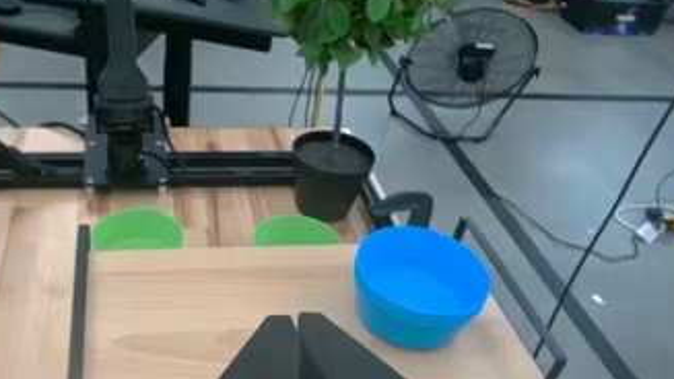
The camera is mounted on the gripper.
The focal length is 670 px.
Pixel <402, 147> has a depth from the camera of 2.925 m.
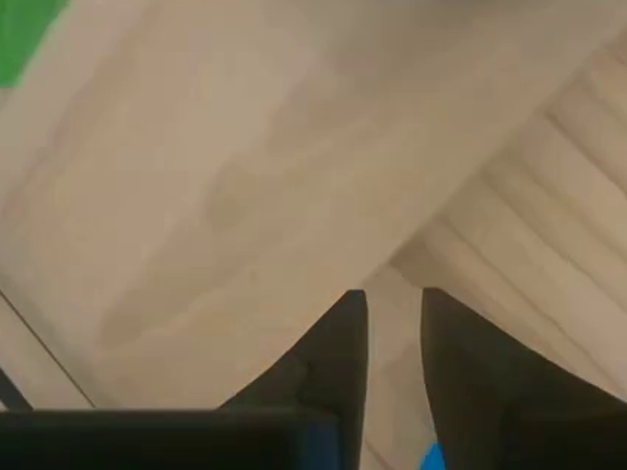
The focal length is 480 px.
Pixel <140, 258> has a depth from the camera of 0.246 m.
